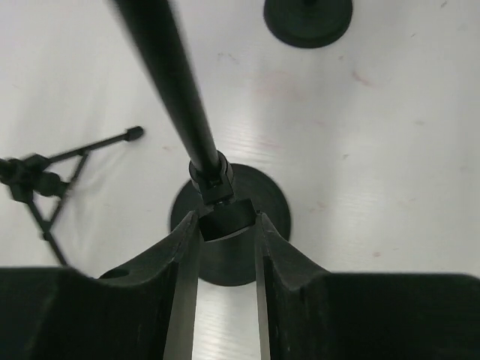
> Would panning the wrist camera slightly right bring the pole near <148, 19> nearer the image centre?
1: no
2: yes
1
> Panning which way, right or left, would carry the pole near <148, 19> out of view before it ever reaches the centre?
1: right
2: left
1
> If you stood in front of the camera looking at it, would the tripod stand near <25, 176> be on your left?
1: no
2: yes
1
